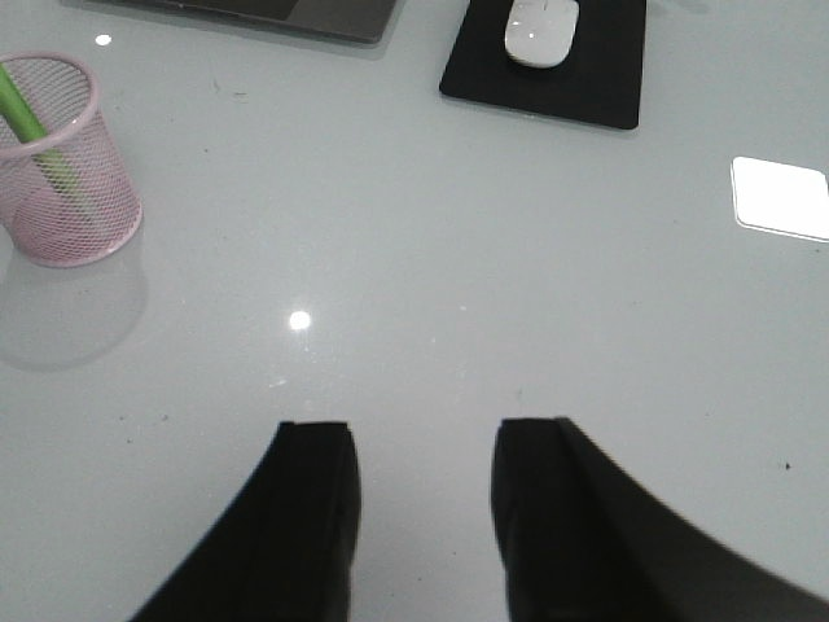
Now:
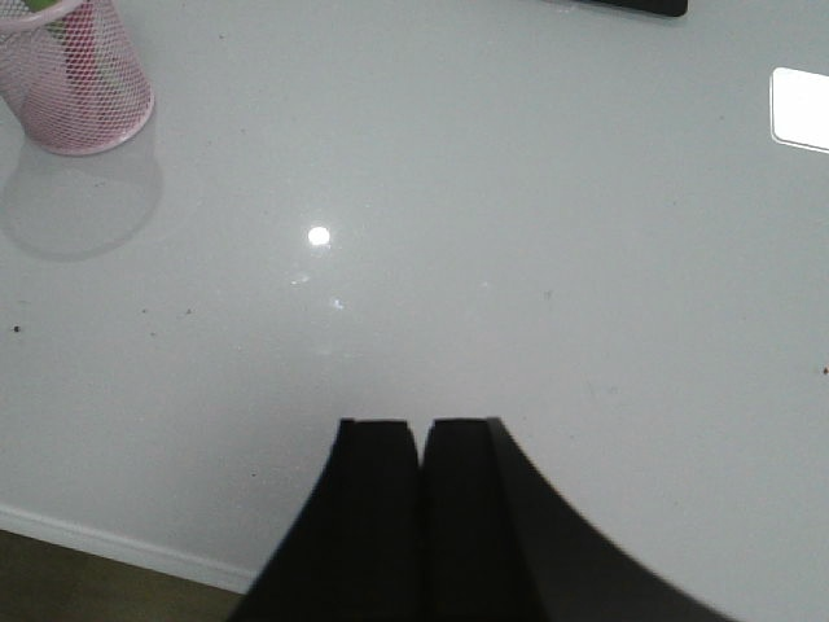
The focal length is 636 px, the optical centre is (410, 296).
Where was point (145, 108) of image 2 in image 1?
[133, 220]
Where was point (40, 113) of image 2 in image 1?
[31, 228]
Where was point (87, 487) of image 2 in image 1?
[59, 605]
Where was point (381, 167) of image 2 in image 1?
[358, 271]
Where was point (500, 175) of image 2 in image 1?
[472, 276]
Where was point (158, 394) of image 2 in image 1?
[134, 504]
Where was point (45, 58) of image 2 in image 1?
[38, 180]
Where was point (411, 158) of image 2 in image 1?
[387, 262]
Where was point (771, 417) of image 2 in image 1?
[745, 512]
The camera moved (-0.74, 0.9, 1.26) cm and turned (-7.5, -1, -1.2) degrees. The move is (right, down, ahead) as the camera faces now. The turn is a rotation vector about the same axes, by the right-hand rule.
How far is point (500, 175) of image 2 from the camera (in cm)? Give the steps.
In image 1: (472, 276)
Lens distortion: small
With the camera's turn undone = (472, 276) rotated by (7.5, 1, 1.2) degrees = (485, 193)
Disparity in y = 193 - 175 = 18 px
Pixels from centre = 193 - 296 = -103 px
Depth = (focal length × move down - pixels from centre × move ahead) / disparity = (636 × 0.9 - (-103) × 1.26) / 18 = (572.4 - (-129.78)) / 18 = 702.18 / 18 = 39.0 cm
